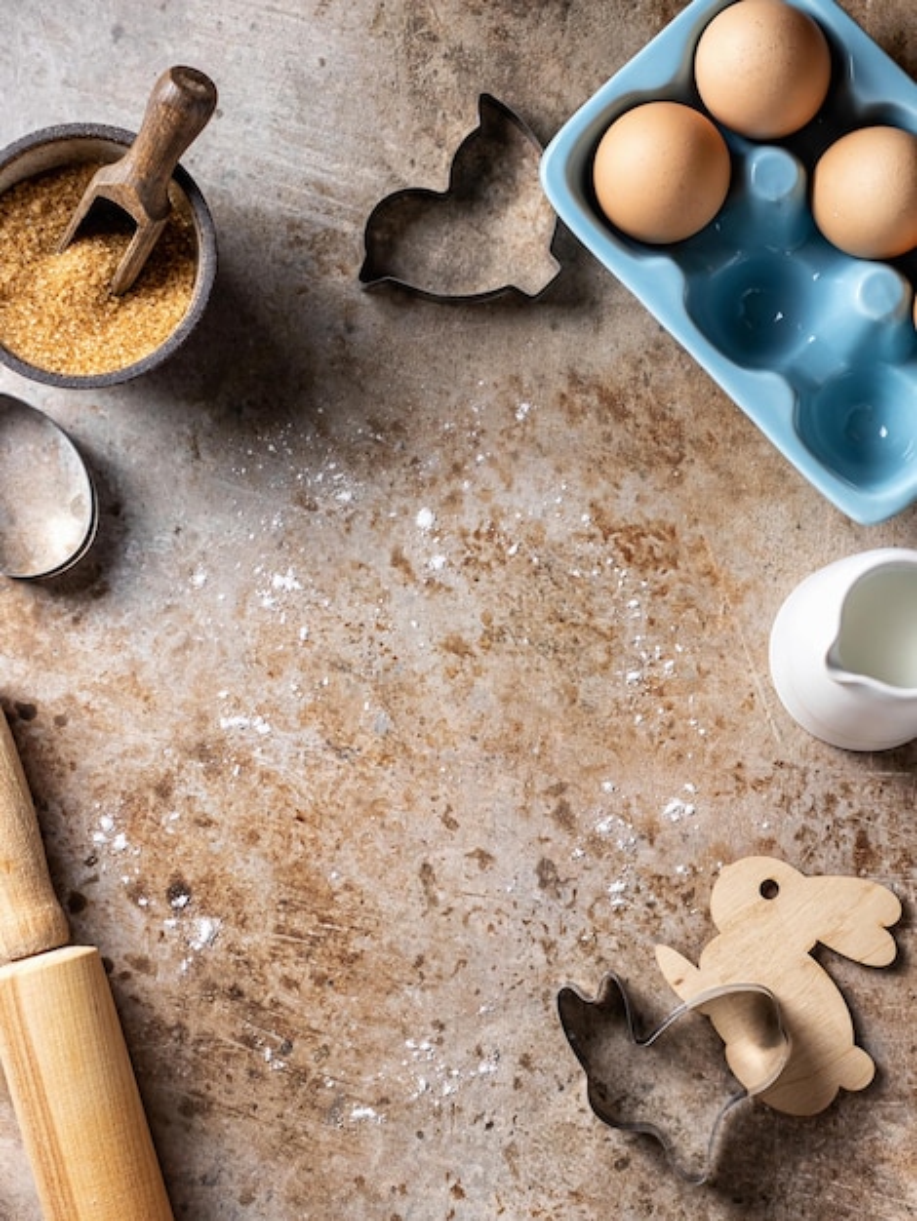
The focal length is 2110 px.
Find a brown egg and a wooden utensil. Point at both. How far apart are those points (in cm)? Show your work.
Brown egg: pixel (662, 172), depth ≈ 65.5 cm
Wooden utensil: pixel (149, 166), depth ≈ 63.3 cm
Offset across the image ≈ 15.6 cm
Depth offset = 65.5 - 63.3 = 2.2 cm
Distance = sqrt(offset across the image^2 + depth offset^2) = sqrt(15.6^2 + 2.2^2) = 15.8 cm
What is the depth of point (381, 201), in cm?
70.9
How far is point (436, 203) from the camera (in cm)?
71.9
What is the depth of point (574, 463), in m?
0.715
